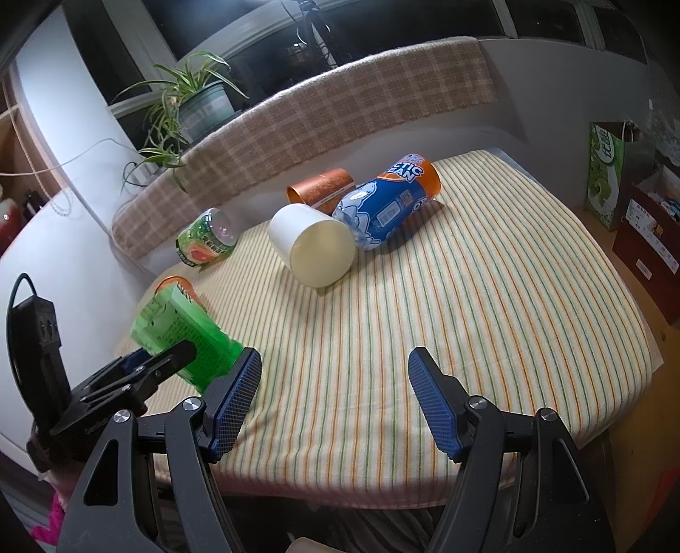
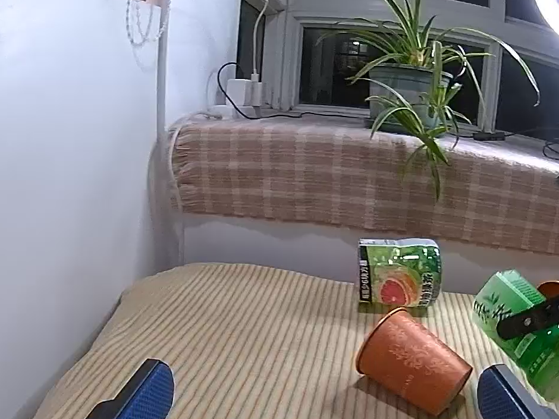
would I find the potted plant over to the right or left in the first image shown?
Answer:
left
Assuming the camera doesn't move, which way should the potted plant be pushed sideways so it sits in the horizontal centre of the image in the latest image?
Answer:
left
